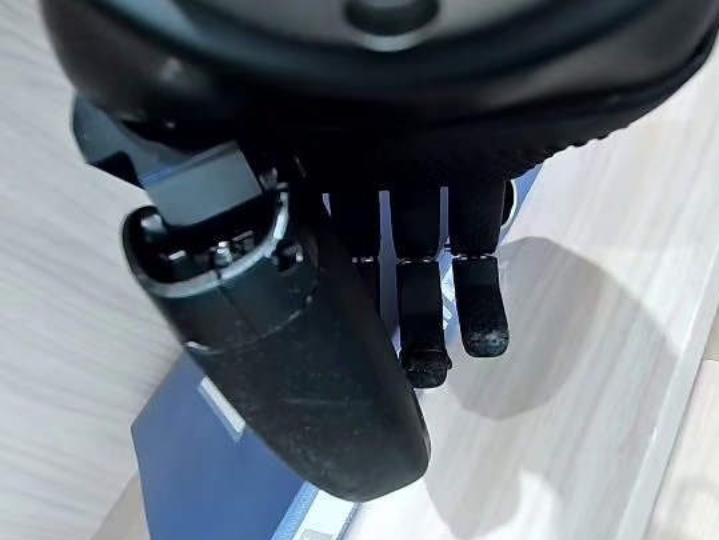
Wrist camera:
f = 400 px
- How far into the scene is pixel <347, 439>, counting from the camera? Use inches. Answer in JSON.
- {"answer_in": 3}
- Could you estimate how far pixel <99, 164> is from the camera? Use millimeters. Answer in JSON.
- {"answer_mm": 56}
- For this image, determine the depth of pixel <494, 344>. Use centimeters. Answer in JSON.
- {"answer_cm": 12}
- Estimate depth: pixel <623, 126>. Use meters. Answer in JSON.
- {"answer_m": 0.06}
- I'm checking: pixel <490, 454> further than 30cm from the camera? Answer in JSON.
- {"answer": false}
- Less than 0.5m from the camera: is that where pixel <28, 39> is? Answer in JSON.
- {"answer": true}
